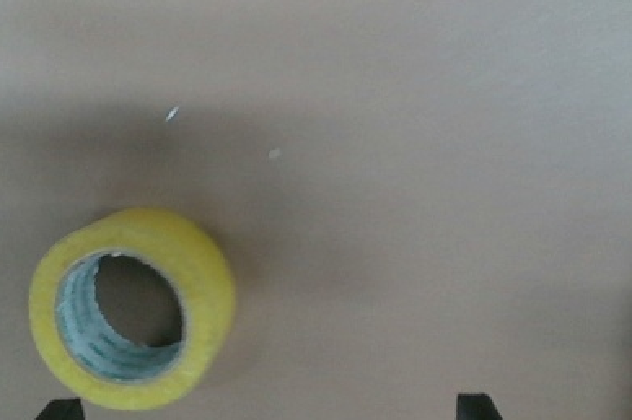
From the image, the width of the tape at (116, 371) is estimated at 4.3 in.
